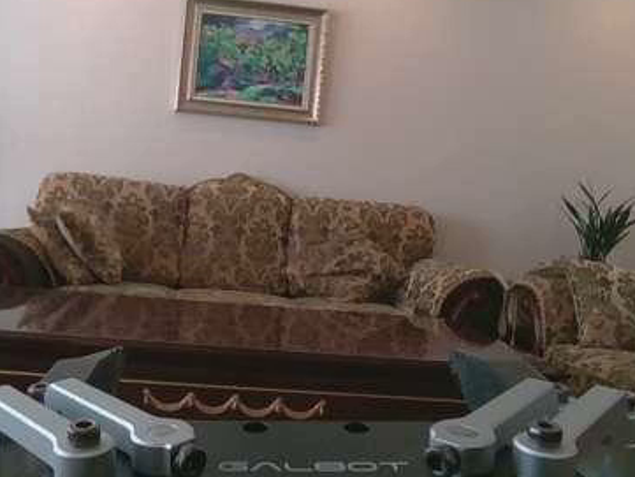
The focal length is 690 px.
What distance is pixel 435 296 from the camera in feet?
9.824

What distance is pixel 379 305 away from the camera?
3331 mm

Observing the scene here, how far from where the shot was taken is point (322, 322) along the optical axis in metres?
2.207

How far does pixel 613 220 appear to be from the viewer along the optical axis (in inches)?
146.36

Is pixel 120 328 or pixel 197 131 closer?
pixel 120 328

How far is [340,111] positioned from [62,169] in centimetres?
153.5

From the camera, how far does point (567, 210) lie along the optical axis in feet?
13.153

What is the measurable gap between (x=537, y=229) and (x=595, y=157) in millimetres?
542

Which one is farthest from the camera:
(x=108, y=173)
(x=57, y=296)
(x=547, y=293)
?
(x=108, y=173)

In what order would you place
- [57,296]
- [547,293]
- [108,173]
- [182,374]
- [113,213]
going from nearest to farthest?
[182,374]
[57,296]
[547,293]
[113,213]
[108,173]

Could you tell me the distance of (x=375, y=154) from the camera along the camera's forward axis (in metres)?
3.824

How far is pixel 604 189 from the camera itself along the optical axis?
404.7cm

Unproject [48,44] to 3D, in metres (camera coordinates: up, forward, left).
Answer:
(1.030, 3.499, 1.430)

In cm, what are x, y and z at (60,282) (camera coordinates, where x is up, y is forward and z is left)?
(-18.6, 282.1, 108.0)

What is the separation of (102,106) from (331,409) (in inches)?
96.11

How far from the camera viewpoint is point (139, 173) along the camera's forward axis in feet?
11.841

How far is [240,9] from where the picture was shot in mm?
3663

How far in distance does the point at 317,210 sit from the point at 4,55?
1847 millimetres

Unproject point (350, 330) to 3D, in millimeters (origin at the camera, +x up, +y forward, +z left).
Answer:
(-274, 2104, -97)

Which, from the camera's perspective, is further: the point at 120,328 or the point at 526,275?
the point at 526,275

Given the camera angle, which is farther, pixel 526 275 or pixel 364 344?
pixel 526 275

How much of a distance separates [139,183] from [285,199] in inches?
29.46

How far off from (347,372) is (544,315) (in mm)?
1234
